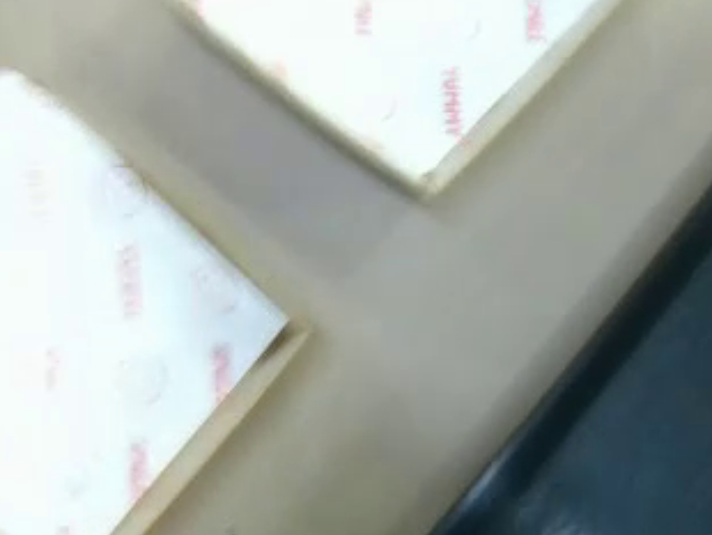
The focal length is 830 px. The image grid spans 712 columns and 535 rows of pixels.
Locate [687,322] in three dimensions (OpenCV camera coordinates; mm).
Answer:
(113, 18, 269)

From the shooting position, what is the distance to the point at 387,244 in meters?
0.280

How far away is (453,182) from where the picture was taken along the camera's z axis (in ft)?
0.926

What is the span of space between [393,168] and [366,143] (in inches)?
0.51

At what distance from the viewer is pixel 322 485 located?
270 millimetres

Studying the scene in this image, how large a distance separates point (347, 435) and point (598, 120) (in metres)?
0.140

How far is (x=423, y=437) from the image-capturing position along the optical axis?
0.891 ft

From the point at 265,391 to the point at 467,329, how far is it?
71 mm

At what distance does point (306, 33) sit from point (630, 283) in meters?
0.144

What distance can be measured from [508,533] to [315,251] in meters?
0.114

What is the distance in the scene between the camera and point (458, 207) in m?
0.281

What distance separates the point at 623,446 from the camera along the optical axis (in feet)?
0.865

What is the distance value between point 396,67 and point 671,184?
106mm

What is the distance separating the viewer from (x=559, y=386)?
257 mm

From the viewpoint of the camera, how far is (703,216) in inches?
10.37

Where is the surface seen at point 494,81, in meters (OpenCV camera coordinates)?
(0.048, -0.066, 0.286)

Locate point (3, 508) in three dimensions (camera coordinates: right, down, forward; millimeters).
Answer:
(-127, 82, 269)

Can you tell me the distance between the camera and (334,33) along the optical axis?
29.0 cm
